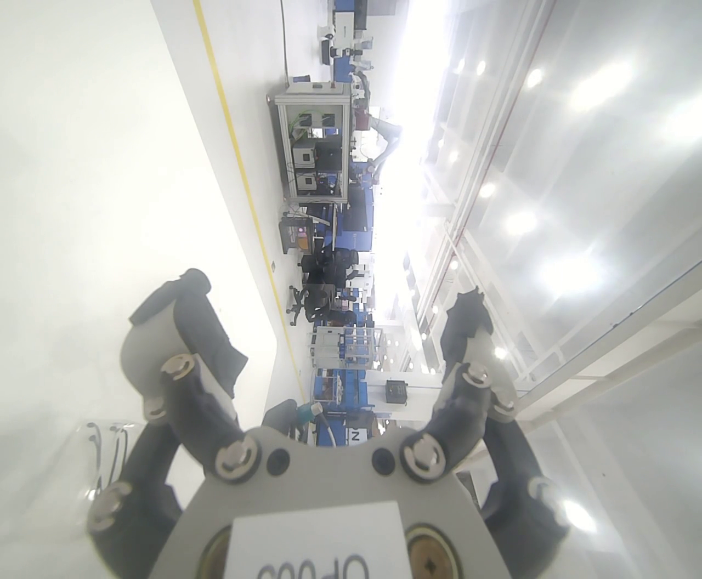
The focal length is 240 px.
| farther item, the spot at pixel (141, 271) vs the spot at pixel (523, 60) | spot at pixel (523, 60) |
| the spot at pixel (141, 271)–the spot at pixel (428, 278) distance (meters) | 7.11 |
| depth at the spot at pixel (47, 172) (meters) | 0.21 |
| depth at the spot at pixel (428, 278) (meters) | 6.85 |
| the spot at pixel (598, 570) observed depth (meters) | 3.30 |
